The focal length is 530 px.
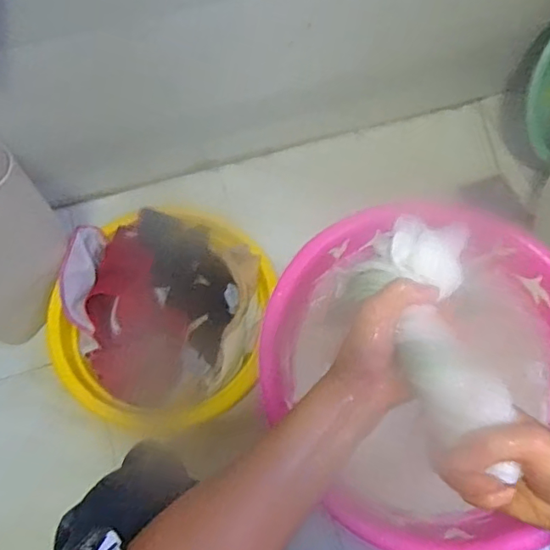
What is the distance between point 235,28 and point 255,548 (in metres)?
0.803

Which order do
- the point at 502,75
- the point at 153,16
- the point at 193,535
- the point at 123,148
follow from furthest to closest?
the point at 502,75 → the point at 123,148 → the point at 153,16 → the point at 193,535

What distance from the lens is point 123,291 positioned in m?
0.868

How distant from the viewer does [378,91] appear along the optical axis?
108.7 centimetres

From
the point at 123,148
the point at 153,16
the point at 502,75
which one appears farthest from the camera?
the point at 502,75

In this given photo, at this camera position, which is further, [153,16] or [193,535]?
[153,16]

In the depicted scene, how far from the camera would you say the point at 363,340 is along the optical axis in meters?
0.424

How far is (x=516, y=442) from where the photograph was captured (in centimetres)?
36.5

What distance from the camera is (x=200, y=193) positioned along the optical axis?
1.057 meters

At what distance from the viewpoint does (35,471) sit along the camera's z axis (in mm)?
866

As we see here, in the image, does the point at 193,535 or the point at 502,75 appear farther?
the point at 502,75

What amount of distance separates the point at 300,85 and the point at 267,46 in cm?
11.3

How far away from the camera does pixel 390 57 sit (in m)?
1.041

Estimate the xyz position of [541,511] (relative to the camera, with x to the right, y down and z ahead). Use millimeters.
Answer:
(190, 166, 387)

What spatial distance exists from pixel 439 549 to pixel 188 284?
1.718 feet

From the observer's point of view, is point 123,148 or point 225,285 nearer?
point 225,285

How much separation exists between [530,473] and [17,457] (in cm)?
79.0

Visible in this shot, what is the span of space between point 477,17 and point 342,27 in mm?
285

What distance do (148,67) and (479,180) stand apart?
2.205ft

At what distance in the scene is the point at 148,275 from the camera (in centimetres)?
87.3

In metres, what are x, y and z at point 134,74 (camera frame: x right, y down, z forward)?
(-0.234, -0.338, 0.855)

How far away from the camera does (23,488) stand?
0.856 m

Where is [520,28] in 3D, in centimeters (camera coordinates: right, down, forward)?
(50.1, -50.7, 102.9)
